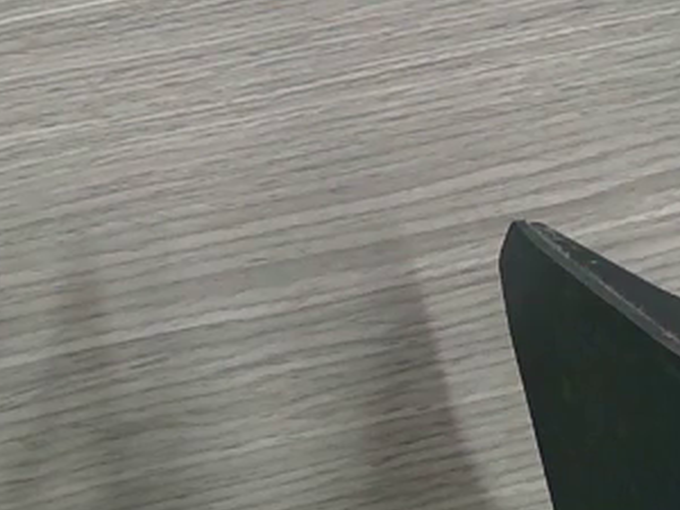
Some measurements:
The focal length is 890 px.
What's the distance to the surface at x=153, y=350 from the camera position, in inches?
Somewhere near 8 inches.
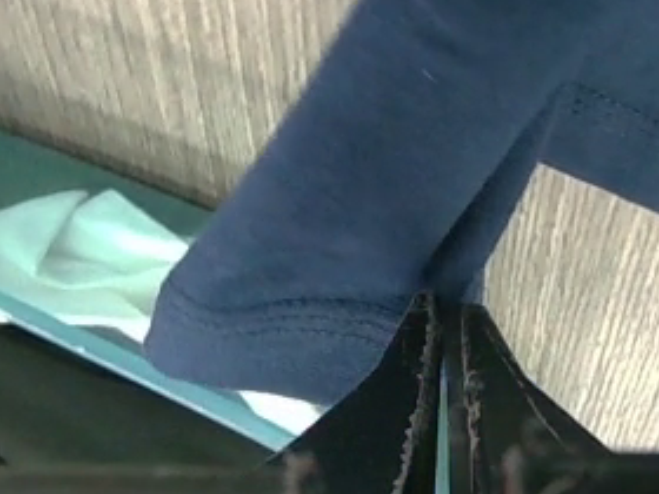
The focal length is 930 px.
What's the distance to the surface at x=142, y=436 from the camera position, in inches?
Somewhere near 10 inches.
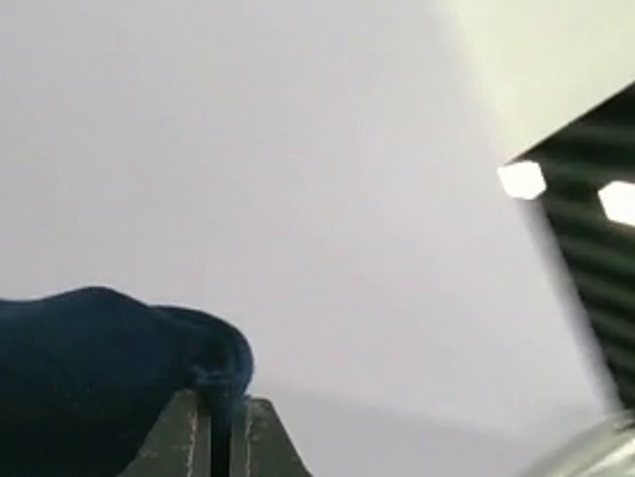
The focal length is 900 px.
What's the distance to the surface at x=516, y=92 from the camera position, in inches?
Somewhere near 25 inches.
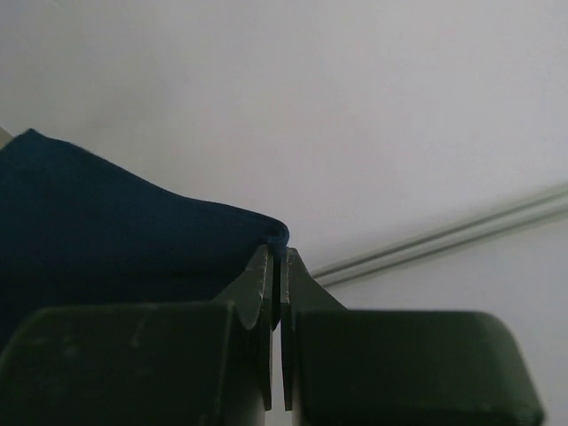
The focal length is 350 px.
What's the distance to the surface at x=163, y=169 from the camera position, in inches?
Somewhere near 20 inches.
